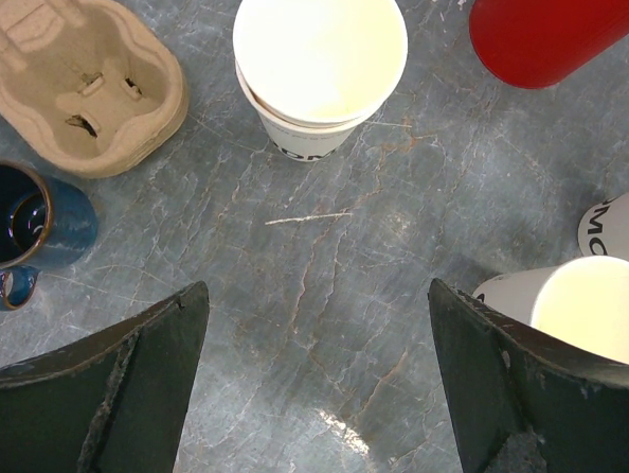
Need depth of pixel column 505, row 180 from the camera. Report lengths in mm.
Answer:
347 mm.
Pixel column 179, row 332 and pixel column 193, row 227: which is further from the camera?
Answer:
Pixel column 193, row 227.
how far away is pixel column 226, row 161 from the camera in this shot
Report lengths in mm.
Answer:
330 mm.
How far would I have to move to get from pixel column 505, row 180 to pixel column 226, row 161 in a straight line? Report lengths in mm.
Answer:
233 mm.
